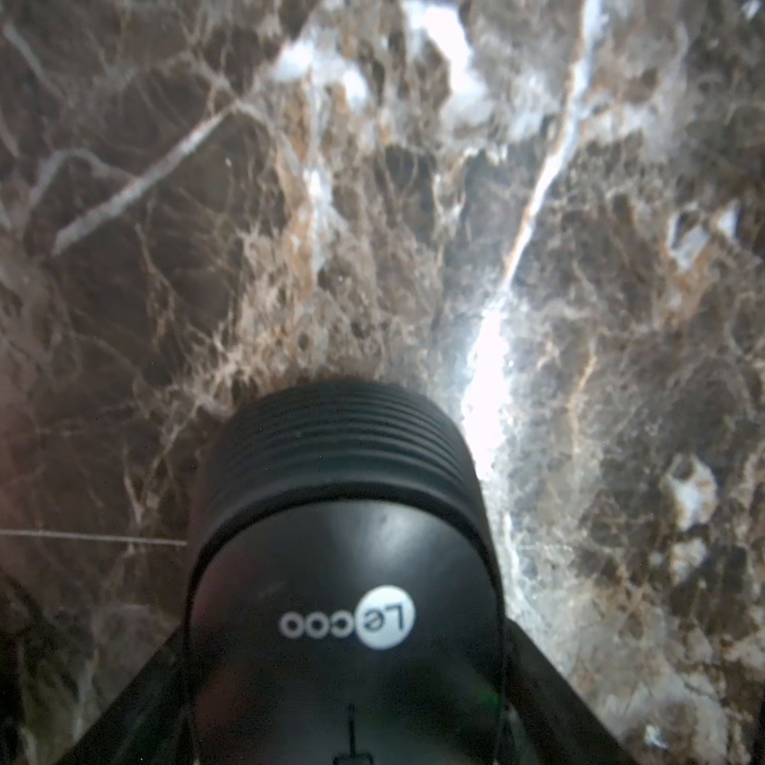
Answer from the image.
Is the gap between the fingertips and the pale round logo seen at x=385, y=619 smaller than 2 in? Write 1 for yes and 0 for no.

1

